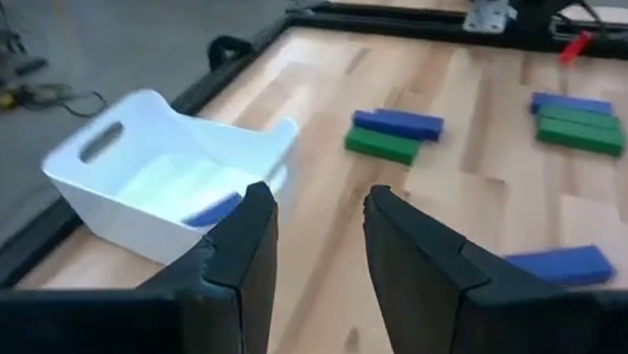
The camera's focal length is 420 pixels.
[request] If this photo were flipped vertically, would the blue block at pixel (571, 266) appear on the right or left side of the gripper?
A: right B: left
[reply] A: right
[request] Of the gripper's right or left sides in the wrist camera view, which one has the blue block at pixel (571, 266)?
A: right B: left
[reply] A: right
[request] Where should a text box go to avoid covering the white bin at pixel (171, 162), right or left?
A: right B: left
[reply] A: right
